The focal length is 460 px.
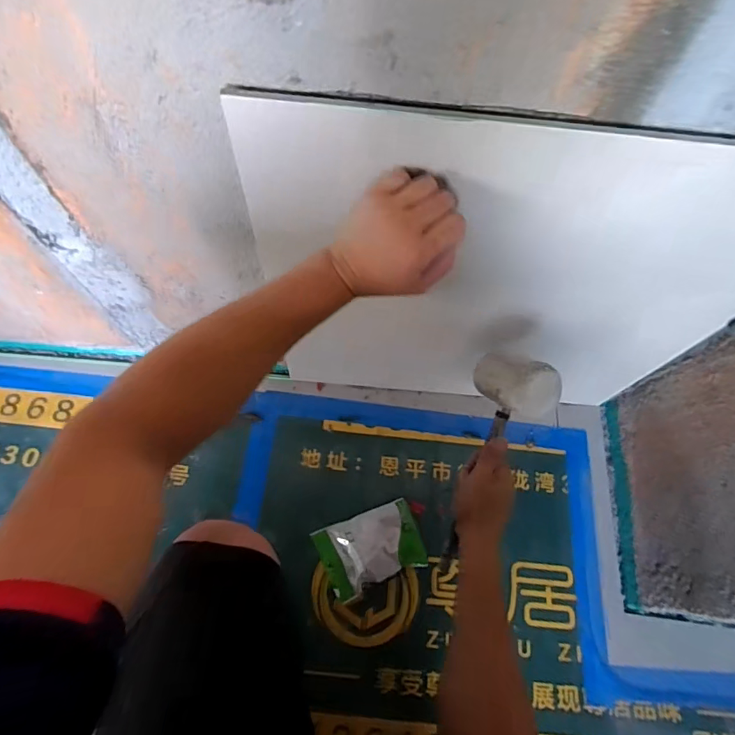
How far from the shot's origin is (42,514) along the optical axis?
26.5 centimetres

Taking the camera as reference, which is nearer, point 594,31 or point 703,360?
point 594,31

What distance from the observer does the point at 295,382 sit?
2.791ft

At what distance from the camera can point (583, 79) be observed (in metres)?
0.337

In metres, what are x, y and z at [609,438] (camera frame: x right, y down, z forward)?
(0.457, 0.134, 0.864)

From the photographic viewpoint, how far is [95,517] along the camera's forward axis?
28.4 cm

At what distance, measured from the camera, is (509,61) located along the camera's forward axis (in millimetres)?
329

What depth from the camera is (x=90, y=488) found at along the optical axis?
0.287m

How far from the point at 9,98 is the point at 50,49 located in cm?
7.6

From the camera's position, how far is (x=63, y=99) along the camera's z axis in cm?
38.5

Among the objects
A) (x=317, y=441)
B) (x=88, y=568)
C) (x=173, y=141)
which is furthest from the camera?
(x=317, y=441)

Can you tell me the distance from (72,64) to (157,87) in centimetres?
6.3

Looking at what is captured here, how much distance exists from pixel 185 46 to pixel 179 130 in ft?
0.258

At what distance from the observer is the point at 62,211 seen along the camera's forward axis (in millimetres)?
511

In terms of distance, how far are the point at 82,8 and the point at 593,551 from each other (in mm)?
929

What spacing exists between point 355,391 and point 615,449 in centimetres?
49.4

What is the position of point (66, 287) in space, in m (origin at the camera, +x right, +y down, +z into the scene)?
(-0.429, -0.114, 0.653)

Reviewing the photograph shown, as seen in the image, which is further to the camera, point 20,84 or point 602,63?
point 20,84

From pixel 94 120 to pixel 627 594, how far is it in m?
0.954

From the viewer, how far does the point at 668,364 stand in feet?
2.313

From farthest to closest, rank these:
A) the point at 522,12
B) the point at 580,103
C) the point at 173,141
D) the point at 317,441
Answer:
the point at 317,441 > the point at 173,141 > the point at 580,103 > the point at 522,12

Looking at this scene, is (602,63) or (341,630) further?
(341,630)

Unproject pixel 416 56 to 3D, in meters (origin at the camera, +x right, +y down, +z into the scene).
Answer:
(0.036, -0.226, 0.332)
